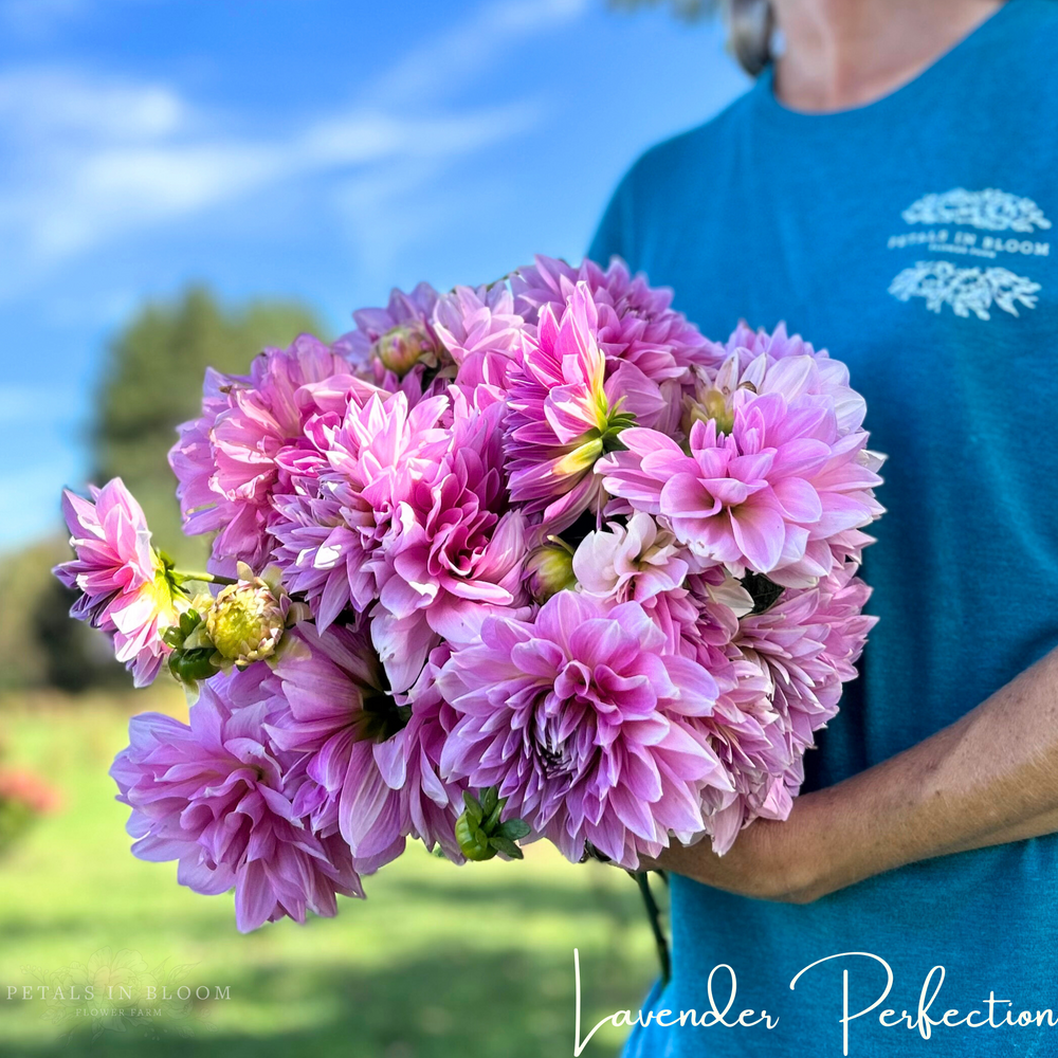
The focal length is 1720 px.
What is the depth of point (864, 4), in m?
1.044
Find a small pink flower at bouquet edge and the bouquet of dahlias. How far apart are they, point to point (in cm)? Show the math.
Small pink flower at bouquet edge: at (119, 576), depth ~ 77.8 cm
Bouquet of dahlias: at (488, 588), depth ~ 71.9 cm
Difference across the image ~ 16.9 cm
Depth difference = 77.8 - 71.9 = 5.9 cm
Straight-line distance = sqrt(difference across the image**2 + depth difference**2) = sqrt(16.9**2 + 5.9**2) = 17.9 cm
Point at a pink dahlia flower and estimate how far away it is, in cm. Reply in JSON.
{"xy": [585, 727], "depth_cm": 70.5}
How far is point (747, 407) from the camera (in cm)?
72.9
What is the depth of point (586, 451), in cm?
73.2
